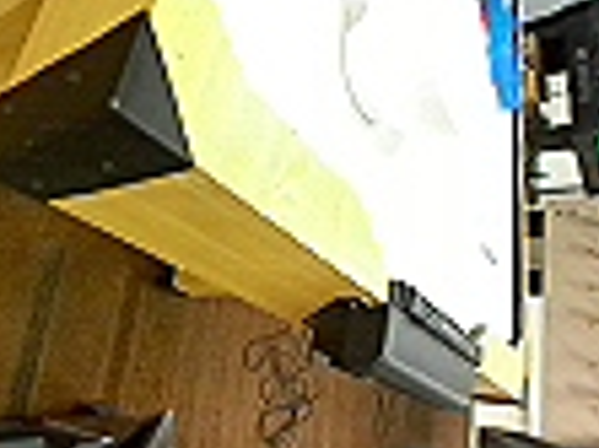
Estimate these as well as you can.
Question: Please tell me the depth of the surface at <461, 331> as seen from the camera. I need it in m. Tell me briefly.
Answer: Close to 0.49 m.

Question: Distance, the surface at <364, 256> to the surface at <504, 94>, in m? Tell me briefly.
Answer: 0.58 m

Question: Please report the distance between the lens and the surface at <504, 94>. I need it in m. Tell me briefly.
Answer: Roughly 0.82 m from the viewpoint.

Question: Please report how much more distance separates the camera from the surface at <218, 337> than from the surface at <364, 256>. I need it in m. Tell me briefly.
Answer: My estimate is 1.01 m.

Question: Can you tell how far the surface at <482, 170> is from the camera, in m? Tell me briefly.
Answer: Looks like 0.76 m.

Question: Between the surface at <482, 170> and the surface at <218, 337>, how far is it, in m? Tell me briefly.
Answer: I'd say 0.89 m.

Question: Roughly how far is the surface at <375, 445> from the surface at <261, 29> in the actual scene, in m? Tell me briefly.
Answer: Close to 2.08 m.

